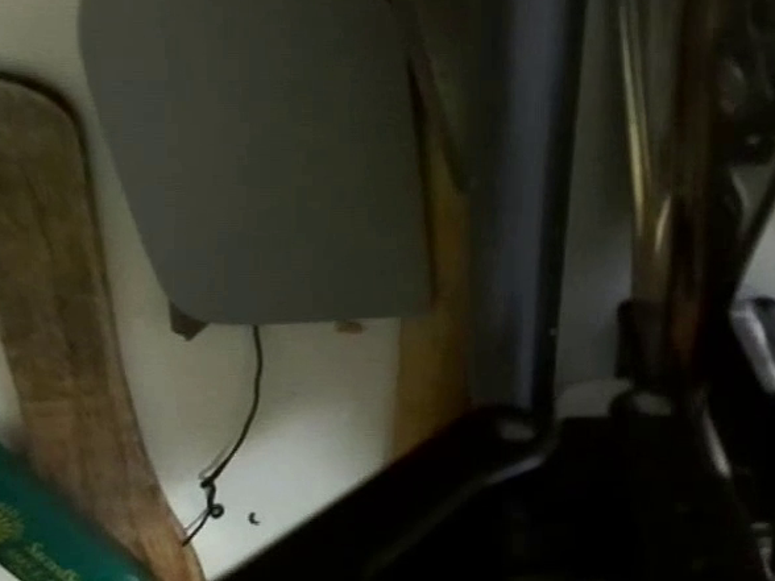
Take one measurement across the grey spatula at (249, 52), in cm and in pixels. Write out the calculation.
Physical size ≈ 5.4 cm
Endpoints: (86, 73), (401, 34)
Apparent size = √((401 - 86)² + (73 - 34)²) = 317 px
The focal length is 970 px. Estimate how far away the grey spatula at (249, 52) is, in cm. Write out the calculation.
Depth = focal length · physical size / apparent size = 970 · 5.4 / 317 = 16.5 cm
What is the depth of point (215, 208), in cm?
18.2
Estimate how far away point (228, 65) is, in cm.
16.4
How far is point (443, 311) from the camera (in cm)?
20.4
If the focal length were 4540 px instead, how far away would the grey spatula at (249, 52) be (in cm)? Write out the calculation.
Depth = focal length · physical size / apparent size = 4540 · 5.4 / 317 = 77.3 cm
